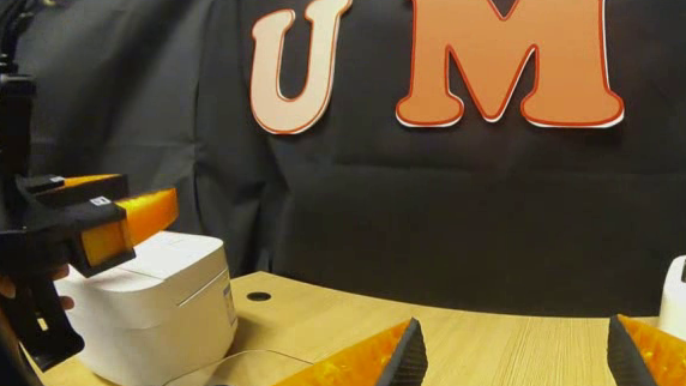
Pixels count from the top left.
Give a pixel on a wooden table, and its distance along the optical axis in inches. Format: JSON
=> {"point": [506, 385], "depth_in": 15.7}
